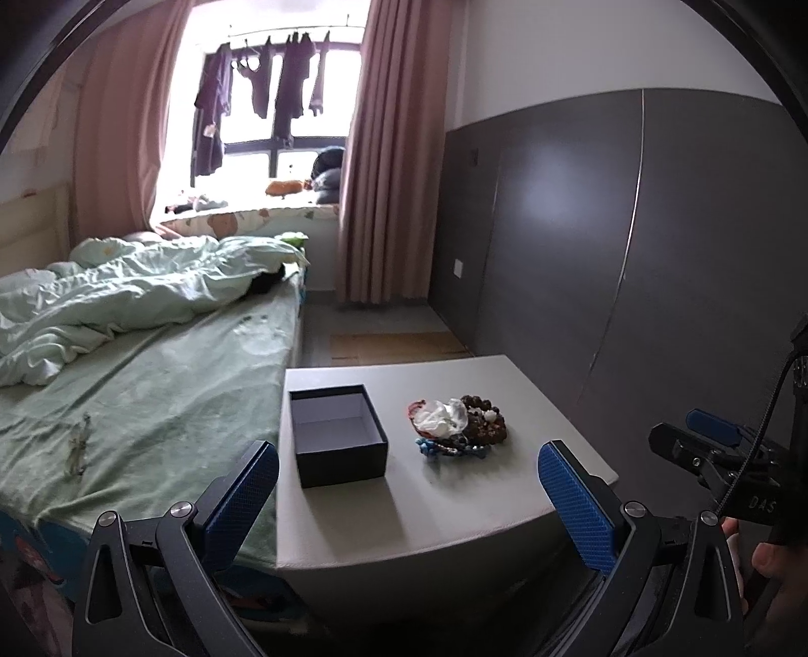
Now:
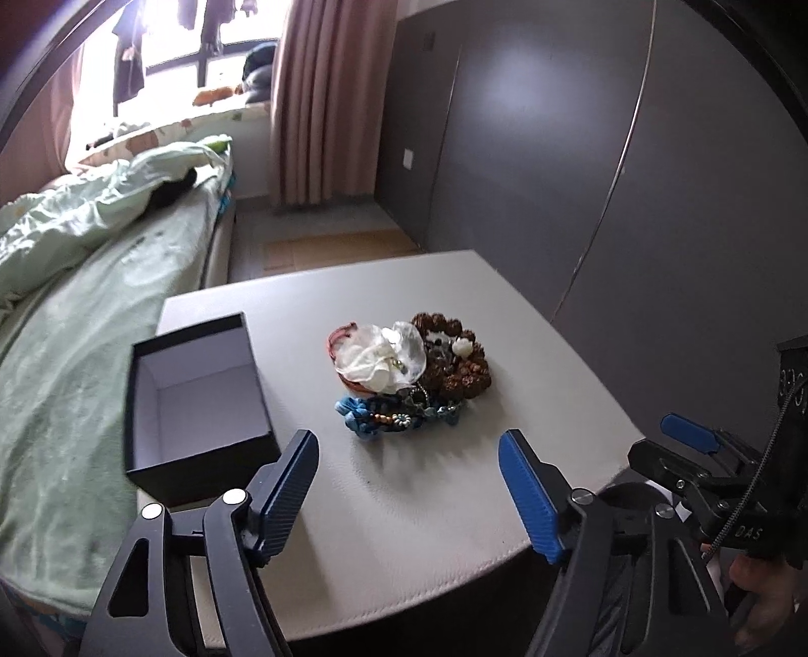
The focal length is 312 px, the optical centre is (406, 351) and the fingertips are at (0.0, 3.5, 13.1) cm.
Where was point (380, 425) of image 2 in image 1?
[440, 451]
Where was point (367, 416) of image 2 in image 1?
[433, 445]
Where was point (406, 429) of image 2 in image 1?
[454, 456]
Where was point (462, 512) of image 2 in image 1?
[485, 501]
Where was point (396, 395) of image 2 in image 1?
[449, 439]
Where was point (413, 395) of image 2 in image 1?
[459, 439]
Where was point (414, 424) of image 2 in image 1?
[459, 454]
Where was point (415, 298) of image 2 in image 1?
[462, 387]
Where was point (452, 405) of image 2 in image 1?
[482, 445]
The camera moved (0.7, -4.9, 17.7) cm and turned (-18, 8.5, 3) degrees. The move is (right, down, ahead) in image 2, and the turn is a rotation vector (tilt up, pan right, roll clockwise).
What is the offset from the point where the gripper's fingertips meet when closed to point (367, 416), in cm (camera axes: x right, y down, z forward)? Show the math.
In image 1: (433, 445)
Lens distortion: small
With the camera's turn undone = (433, 445) rotated by (18, -8.5, -3) degrees = (388, 344)
Disparity in y = 344 − 416 = -72 px
Pixels from centre = 344 − 351 = -7 px
Depth = (focal length × move down − pixels from centre × move ahead) / disparity = (312 × (-4.9) − (-7) × 17.7) / (-72) = (-1528.8 − (-123.9)) / (-72) = -1404.9 / (-72) = 19.5 cm
Right of the camera = (x − centre x) × depth / focal length = (367 − 406) × 19.5 / 312 = -2.4 cm
Down from the camera = (y − centre y) × depth / focal length = (416 − 351) × 19.5 / 312 = 4.1 cm
Offset = (right, down, depth) − fingertips = (-2.4, 4.1, 19.5) − (0.0, 3.5, 13.1) = (-2.4, 0.6, 6.4) cm
Between the fingers? no
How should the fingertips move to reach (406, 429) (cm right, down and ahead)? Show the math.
In image 1: (454, 456)
Lens distortion: too large to triangulate
Depth ≈ 21.6 cm
Right of the camera = (x − centre x) × depth / focal length = (406 − 406) × 21.6 / 312 = 0.0 cm
Down from the camera = (y − centre y) × depth / focal length = (429 − 351) × 21.6 / 312 = 5.4 cm
Offset = (right, down, depth) − fingertips = (0.0, 5.4, 21.6) − (0.0, 3.5, 13.1) = (0.0, 1.9, 8.5) cm
Between the fingers? no
